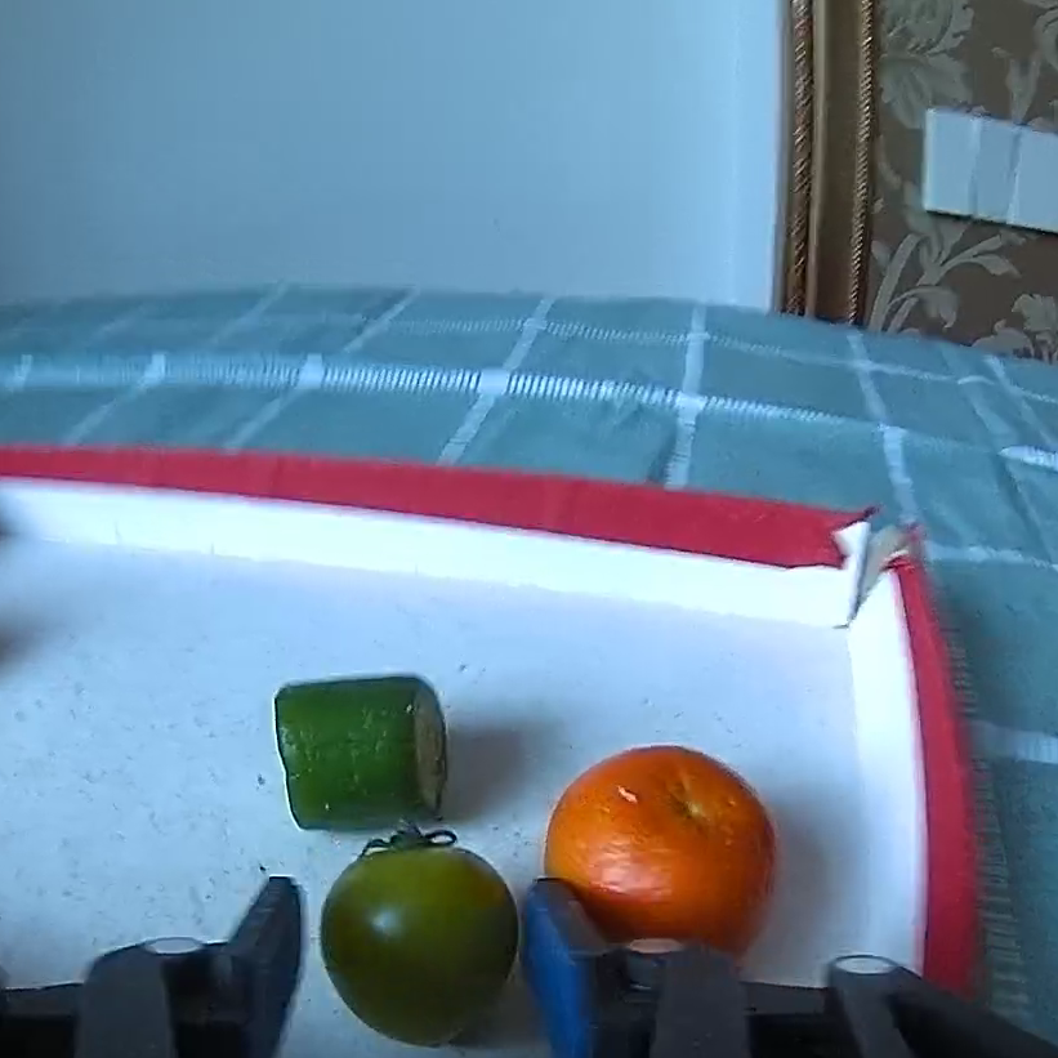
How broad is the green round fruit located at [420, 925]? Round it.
~3 cm.
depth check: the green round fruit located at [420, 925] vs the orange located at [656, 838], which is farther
The orange.
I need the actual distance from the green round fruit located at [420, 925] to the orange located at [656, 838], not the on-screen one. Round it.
~5 cm.
